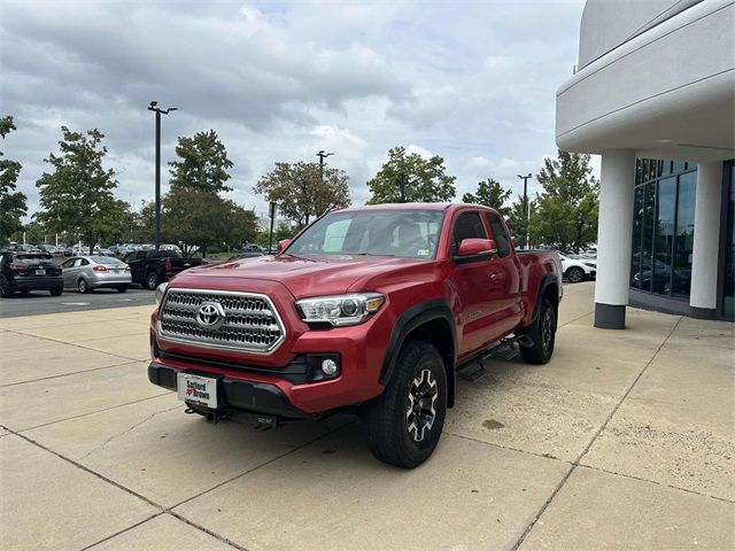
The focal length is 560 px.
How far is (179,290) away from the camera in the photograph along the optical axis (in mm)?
3744

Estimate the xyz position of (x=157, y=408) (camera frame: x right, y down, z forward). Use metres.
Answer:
(-1.92, 1.22, 5.14)

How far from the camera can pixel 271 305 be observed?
3.31m

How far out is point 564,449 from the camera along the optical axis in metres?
4.16

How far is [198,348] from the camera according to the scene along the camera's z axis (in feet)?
11.8

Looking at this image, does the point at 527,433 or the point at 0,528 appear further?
the point at 527,433

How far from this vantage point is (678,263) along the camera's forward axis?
13.2 metres

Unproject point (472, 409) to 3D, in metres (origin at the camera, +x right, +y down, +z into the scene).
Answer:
(0.95, 1.22, 5.10)

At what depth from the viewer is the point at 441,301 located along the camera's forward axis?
13.3 ft

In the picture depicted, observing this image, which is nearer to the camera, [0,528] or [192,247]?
[0,528]

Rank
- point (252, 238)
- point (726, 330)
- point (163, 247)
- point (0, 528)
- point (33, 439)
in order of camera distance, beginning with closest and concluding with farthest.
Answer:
point (0, 528), point (33, 439), point (726, 330), point (163, 247), point (252, 238)

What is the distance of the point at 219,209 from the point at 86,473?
127 feet

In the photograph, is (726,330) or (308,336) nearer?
(308,336)

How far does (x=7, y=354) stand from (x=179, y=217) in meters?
34.6

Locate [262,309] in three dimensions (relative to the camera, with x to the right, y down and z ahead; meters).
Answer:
(-0.63, 0.20, 3.34)

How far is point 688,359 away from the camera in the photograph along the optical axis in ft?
24.8

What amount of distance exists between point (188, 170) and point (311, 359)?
5623 centimetres

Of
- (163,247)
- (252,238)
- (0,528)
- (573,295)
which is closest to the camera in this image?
(0,528)

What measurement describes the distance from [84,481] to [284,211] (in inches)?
1171

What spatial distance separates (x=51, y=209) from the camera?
2880 cm

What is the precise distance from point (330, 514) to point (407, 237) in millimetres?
2343

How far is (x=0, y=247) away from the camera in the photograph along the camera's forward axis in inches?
1031

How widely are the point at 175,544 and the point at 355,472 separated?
125cm
